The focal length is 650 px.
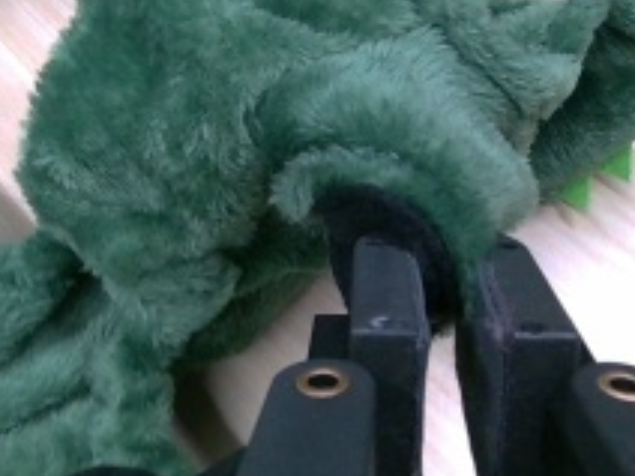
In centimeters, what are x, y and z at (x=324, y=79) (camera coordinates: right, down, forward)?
(0.1, -2.6, 10.7)

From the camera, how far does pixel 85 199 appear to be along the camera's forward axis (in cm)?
14.0

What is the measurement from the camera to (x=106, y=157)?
0.436 ft

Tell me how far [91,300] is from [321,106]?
0.115 m

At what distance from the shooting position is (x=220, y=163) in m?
0.121

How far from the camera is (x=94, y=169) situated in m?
0.135

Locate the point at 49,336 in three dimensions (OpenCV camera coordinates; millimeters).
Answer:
(-74, 28, 188)

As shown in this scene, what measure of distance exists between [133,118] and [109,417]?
0.082 meters

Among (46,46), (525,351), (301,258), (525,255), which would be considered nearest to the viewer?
(525,351)

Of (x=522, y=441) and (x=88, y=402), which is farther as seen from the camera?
(x=88, y=402)

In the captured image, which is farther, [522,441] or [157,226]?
[157,226]

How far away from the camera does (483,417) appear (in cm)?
8.0

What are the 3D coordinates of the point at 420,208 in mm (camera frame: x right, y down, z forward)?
(15, -4, 95)

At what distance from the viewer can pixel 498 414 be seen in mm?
74

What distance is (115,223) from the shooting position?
0.140 m

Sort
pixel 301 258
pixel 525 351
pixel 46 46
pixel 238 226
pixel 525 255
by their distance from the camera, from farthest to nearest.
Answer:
1. pixel 46 46
2. pixel 301 258
3. pixel 238 226
4. pixel 525 255
5. pixel 525 351

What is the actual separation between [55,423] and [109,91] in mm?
95

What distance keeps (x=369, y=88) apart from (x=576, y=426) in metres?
0.058

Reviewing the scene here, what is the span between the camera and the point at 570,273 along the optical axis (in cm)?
21.1

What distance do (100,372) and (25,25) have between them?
0.199 meters

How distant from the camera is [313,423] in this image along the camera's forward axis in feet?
0.208
